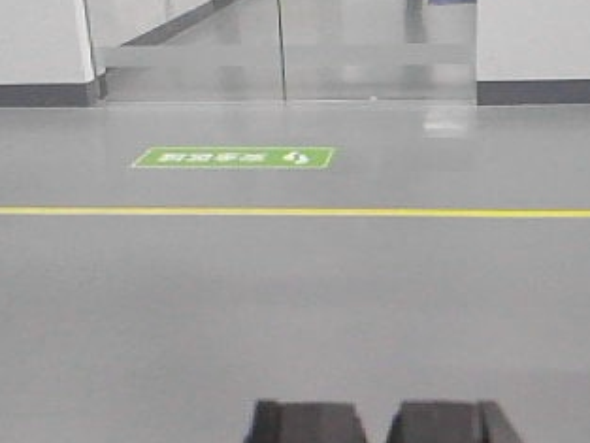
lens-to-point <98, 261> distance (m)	2.7
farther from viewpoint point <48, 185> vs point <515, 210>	point <48, 185>
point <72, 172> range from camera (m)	3.5
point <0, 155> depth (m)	3.8
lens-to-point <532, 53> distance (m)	4.1
